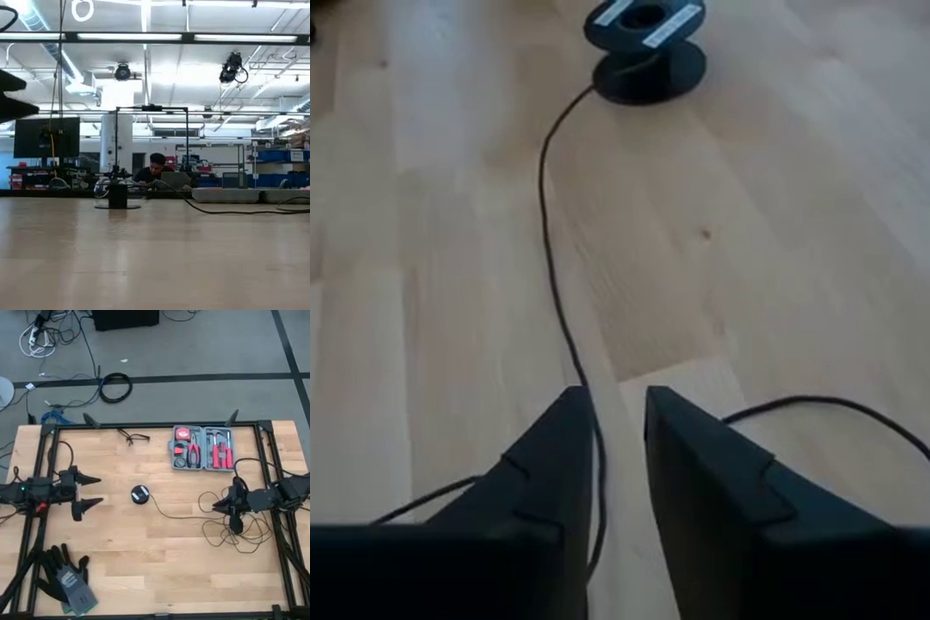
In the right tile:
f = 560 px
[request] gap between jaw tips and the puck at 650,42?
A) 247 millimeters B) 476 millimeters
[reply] A) 247 millimeters
